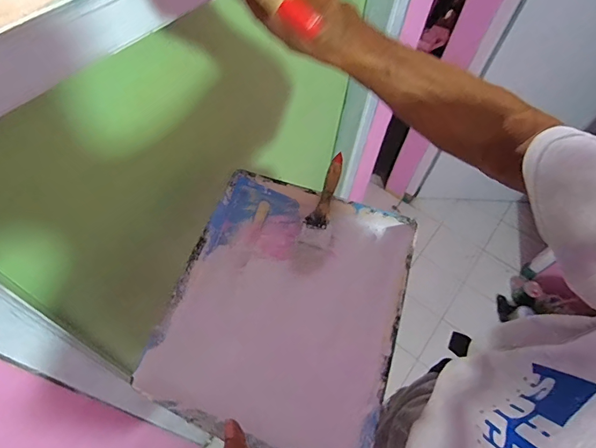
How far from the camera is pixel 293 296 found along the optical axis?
58.7 cm

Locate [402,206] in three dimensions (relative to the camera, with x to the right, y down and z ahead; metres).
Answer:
(0.735, -0.126, 2.786)

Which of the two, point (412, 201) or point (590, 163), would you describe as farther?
point (412, 201)

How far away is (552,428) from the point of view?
0.258 m

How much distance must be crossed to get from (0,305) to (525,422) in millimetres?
465

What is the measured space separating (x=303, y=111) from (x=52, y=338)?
0.916 metres

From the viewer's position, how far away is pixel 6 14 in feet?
0.835

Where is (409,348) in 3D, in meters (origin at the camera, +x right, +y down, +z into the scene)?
(0.631, 0.713, 2.299)

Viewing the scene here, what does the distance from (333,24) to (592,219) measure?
0.785 ft

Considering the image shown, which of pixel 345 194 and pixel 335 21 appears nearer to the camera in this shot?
pixel 335 21

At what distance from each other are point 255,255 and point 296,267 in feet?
0.211

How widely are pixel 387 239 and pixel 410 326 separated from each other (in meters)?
1.892

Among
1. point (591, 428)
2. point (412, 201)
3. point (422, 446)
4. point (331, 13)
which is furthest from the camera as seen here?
point (412, 201)

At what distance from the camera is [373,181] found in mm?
2910

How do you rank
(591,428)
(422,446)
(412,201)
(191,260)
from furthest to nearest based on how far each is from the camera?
(412,201) > (191,260) > (422,446) > (591,428)

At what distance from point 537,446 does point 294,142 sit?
41.74 inches

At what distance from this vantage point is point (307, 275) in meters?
0.585

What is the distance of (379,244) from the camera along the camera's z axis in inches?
23.82

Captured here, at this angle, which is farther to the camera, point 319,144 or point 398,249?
point 319,144

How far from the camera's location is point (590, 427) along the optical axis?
23.1 cm

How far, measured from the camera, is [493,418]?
1.025ft

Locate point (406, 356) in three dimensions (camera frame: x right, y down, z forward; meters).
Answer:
(0.614, 0.757, 2.293)

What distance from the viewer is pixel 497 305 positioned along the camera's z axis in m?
2.563
